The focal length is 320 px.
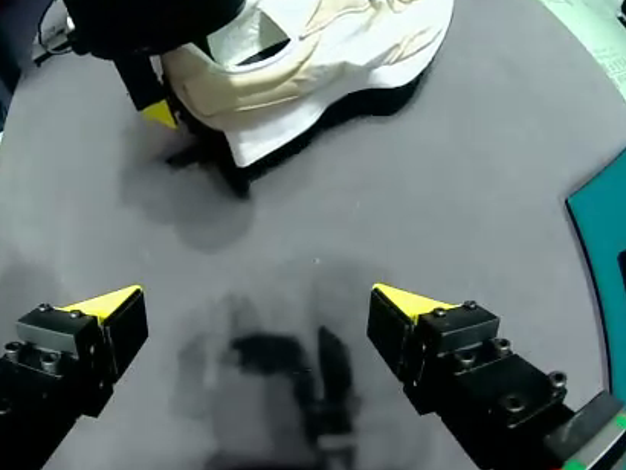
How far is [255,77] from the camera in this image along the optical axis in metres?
0.182

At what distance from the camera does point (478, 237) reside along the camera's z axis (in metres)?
0.260

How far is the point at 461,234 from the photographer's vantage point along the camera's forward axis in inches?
10.26

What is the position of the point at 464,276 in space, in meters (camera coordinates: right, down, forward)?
(0.127, 0.039, 0.249)

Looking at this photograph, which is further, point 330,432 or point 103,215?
point 103,215

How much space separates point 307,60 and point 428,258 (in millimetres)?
177

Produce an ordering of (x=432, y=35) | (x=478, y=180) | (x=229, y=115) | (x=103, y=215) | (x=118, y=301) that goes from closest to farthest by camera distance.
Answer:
1. (x=118, y=301)
2. (x=229, y=115)
3. (x=432, y=35)
4. (x=103, y=215)
5. (x=478, y=180)

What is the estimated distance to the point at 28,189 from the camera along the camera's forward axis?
0.254 metres

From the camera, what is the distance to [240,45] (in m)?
0.230

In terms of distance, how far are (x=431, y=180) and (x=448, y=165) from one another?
2.6cm

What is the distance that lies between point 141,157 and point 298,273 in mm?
185

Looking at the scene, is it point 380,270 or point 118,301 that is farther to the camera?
point 380,270

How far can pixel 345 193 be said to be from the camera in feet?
0.880

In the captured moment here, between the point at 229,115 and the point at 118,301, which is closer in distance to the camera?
the point at 118,301

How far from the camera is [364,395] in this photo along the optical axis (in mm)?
220

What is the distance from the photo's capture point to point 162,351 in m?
0.221

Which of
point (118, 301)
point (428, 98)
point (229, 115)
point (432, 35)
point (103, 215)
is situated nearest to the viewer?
point (118, 301)

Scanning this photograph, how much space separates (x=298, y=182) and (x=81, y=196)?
0.213 metres

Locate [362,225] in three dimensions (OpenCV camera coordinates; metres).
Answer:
(0.040, -0.007, 0.260)

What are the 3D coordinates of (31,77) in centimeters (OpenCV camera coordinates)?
(-42.7, -22.6, 30.9)

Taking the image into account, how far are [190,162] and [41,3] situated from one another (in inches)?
133.29

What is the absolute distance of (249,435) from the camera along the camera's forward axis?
20.6 centimetres

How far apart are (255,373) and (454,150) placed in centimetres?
25.9
